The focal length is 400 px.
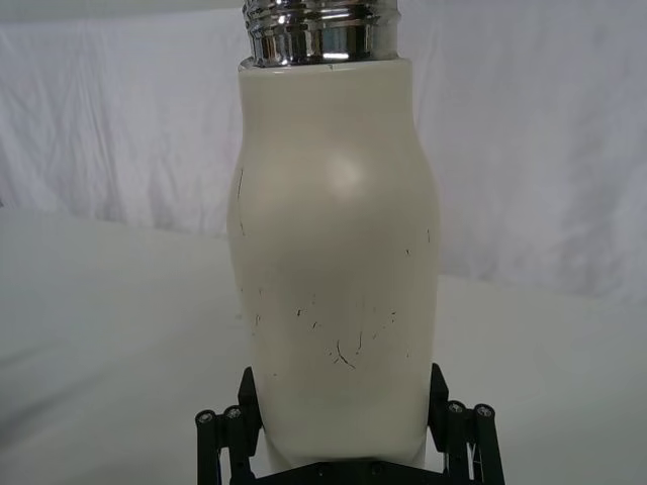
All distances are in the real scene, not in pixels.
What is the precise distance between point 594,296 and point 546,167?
17.8 cm

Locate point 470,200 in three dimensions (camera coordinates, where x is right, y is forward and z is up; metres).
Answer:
(0.182, 0.503, 0.061)

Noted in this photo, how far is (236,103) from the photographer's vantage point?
0.566 metres

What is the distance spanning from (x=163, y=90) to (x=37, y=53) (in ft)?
0.828

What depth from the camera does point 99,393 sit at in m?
0.313

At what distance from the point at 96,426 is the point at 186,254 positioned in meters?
0.293

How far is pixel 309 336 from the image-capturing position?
4.84 inches

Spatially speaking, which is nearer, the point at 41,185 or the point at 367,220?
the point at 367,220

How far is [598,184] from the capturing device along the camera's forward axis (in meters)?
0.450

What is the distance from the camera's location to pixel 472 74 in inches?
17.72

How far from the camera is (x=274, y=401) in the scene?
0.466 ft

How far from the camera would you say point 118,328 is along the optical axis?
1.292 ft

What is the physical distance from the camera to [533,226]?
49.0 centimetres

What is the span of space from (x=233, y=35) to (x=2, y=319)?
1.425 feet

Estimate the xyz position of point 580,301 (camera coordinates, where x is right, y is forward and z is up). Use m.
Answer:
(0.276, 0.429, -0.057)

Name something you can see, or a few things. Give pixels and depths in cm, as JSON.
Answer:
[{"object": "thermos", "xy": [334, 254], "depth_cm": 10.9}]

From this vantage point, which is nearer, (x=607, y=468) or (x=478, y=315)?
(x=607, y=468)

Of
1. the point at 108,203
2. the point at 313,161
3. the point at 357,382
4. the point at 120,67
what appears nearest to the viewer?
the point at 313,161
